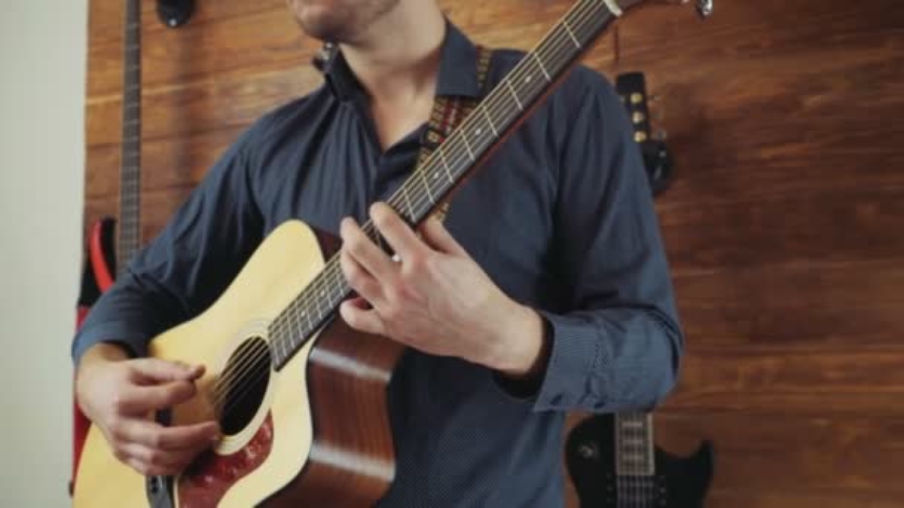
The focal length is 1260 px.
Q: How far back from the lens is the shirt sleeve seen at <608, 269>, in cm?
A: Approx. 154.1 cm.
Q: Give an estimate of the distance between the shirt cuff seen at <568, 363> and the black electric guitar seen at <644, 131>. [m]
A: Approx. 0.745 m.
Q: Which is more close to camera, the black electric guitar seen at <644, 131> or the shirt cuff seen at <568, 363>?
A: The shirt cuff.
